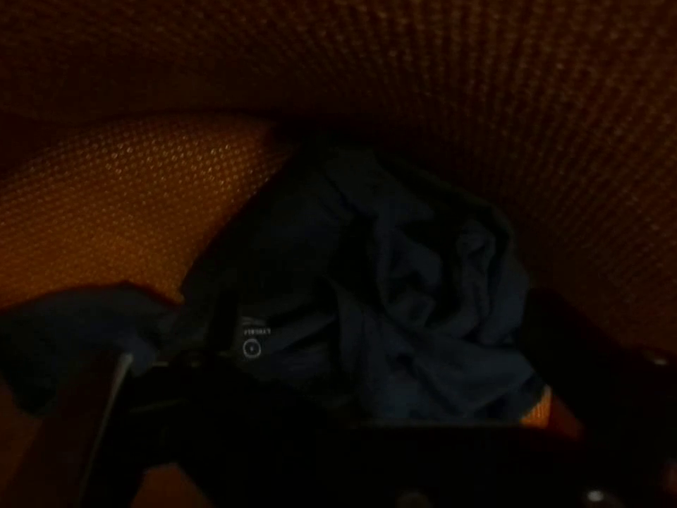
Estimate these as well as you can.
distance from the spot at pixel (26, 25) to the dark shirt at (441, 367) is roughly 24.2 cm
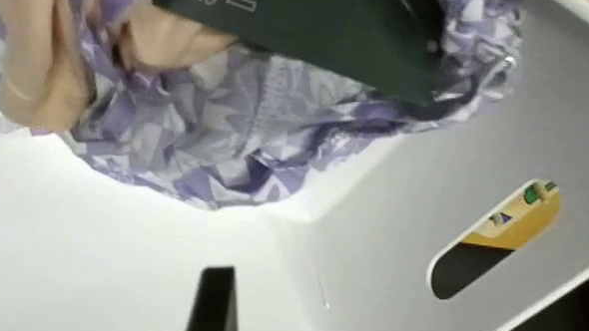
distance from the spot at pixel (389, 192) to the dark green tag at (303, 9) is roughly 21.5 cm
